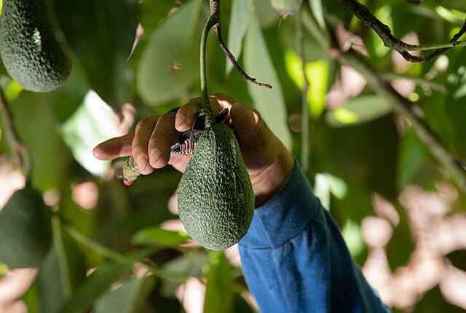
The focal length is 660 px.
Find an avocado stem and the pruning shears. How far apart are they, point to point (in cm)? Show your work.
Avocado stem: pixel (204, 75), depth ~ 54.7 cm
Pruning shears: pixel (178, 146), depth ~ 62.1 cm
Difference in the image plane ~ 6.4 cm
Depth difference = 62.1 - 54.7 = 7.4 cm
Straight-line distance = sqrt(difference in the image plane**2 + depth difference**2) = sqrt(6.4**2 + 7.4**2) = 9.8 cm
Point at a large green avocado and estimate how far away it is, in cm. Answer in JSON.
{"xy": [215, 191], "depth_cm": 55.3}
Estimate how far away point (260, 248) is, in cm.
78.2
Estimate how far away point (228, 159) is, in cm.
56.4
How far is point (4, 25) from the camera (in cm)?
71.1
